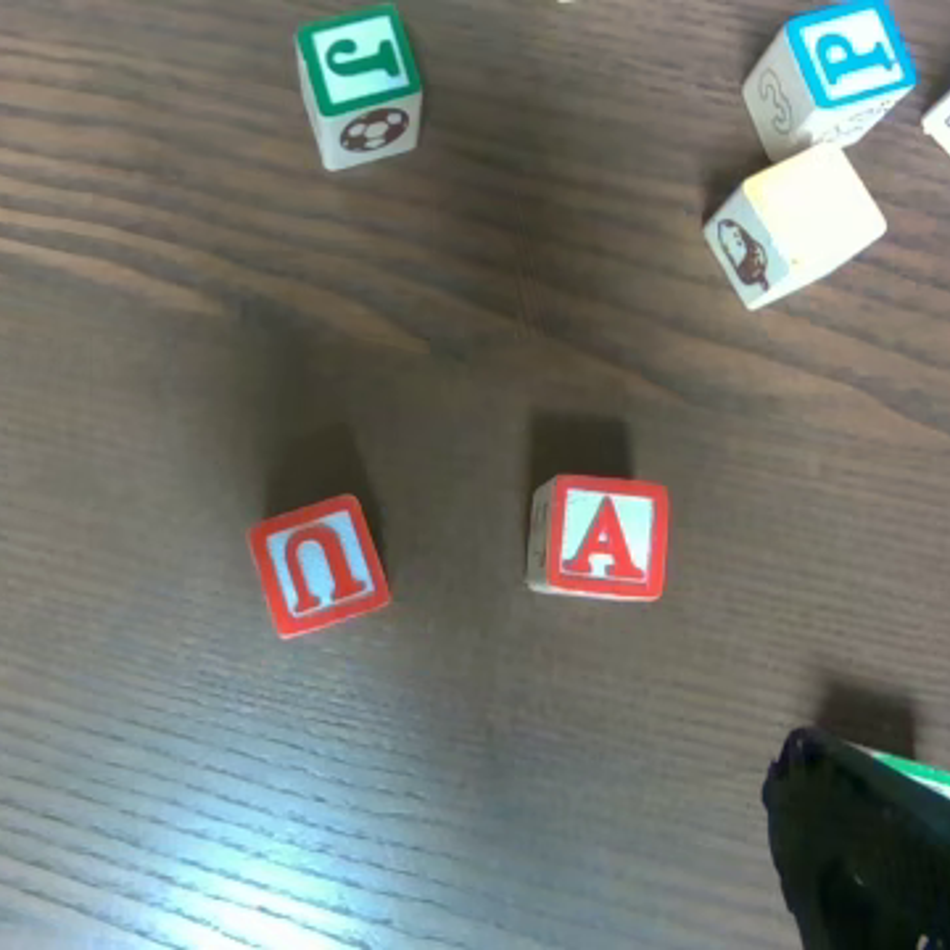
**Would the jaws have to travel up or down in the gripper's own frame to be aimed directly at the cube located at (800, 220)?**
up

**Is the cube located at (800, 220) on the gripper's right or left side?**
right

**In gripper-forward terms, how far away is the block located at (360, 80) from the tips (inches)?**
7.6 inches

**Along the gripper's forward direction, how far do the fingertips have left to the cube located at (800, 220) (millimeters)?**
166 millimeters

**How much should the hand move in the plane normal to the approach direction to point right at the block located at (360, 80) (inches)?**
right 0.1 inches; up 2.6 inches

